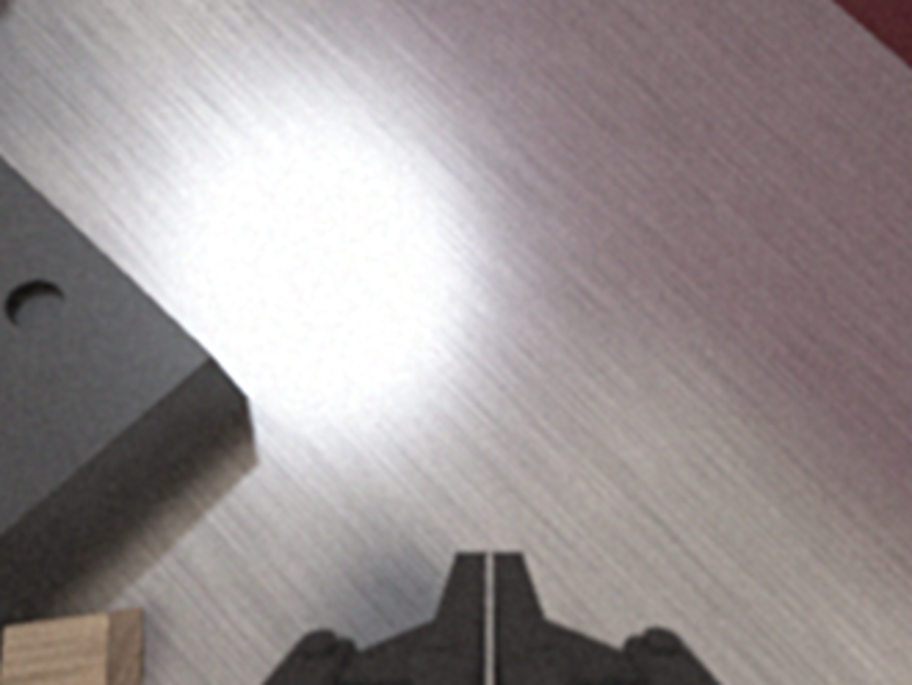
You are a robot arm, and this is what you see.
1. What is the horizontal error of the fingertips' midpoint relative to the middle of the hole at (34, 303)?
0.12 meters
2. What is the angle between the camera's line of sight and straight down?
21 deg
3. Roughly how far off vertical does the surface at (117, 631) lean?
2 deg
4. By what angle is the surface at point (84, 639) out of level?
0 deg
